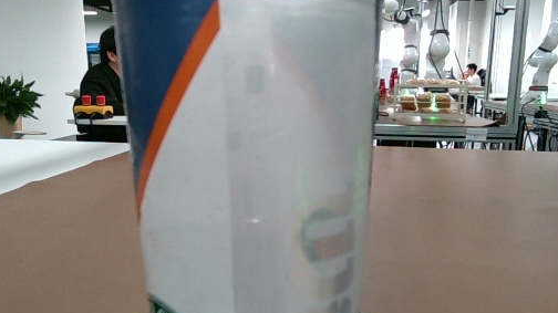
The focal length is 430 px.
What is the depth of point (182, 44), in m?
0.085
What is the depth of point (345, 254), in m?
0.101
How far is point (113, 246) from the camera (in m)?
0.466
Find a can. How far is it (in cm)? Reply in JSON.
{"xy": [248, 19], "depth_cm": 8.3}
